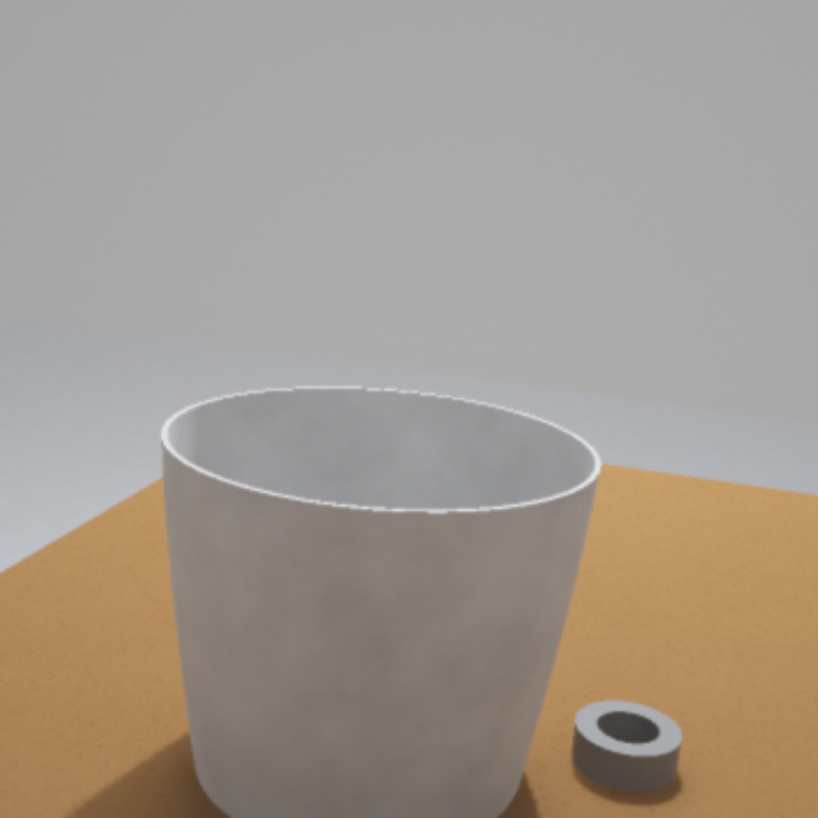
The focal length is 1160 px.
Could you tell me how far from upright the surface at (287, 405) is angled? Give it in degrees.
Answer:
3
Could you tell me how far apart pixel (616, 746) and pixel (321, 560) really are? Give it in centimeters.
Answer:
20.6
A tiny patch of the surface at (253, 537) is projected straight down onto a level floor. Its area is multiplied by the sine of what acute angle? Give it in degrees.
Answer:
4
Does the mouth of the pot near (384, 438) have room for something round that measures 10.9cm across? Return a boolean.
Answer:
true
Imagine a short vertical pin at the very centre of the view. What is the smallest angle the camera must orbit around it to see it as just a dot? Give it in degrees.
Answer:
76
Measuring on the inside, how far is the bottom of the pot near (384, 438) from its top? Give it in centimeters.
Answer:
15.6
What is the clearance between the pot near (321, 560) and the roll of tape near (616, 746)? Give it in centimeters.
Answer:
2.4
